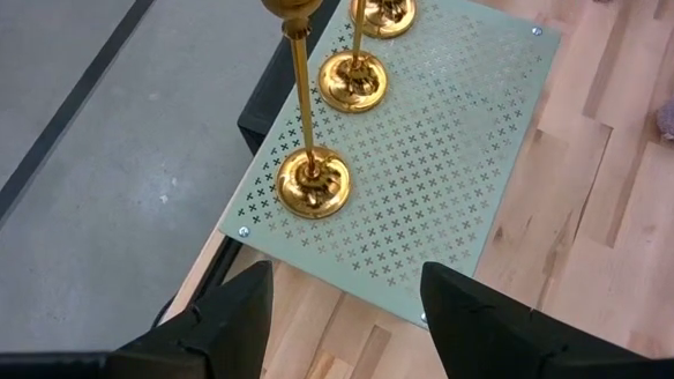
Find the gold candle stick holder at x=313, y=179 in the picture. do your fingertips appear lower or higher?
In the picture, the fingertips appear lower than the gold candle stick holder at x=313, y=179.
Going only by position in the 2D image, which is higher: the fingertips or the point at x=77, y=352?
The fingertips are higher in the 2D image.
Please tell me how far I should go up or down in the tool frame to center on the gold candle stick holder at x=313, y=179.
Go 2.9 centimetres down.
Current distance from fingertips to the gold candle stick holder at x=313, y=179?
21.9 centimetres, roughly.
